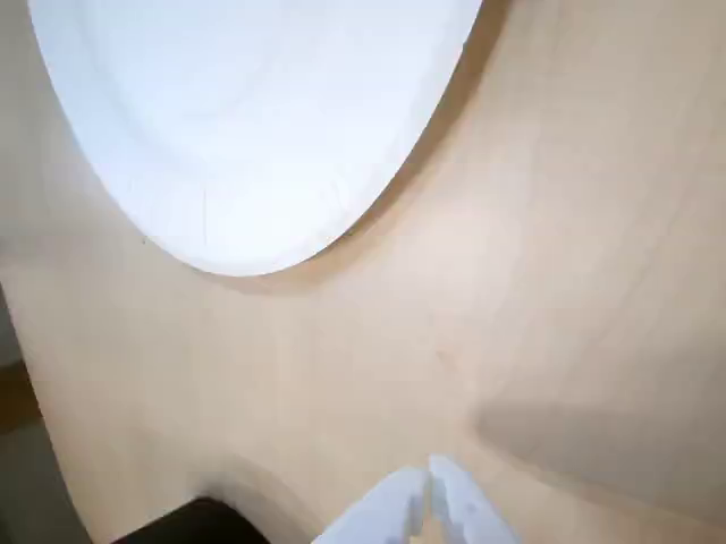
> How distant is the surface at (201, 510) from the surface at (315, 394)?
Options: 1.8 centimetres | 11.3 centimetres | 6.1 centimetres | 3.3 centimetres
11.3 centimetres
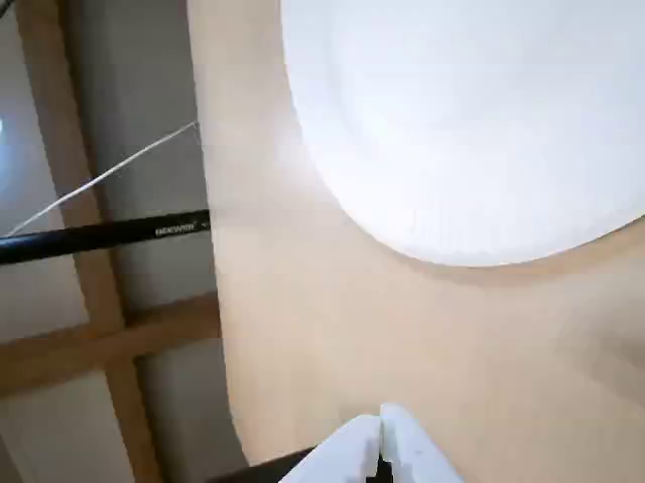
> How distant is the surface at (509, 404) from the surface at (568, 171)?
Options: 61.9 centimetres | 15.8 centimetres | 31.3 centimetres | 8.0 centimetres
8.0 centimetres
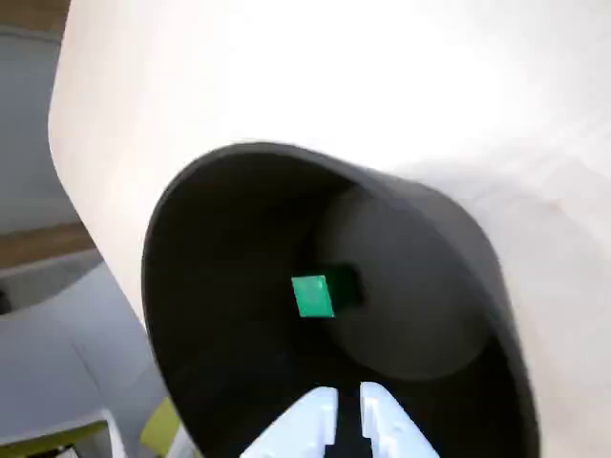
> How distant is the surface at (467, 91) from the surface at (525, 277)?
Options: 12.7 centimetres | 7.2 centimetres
7.2 centimetres
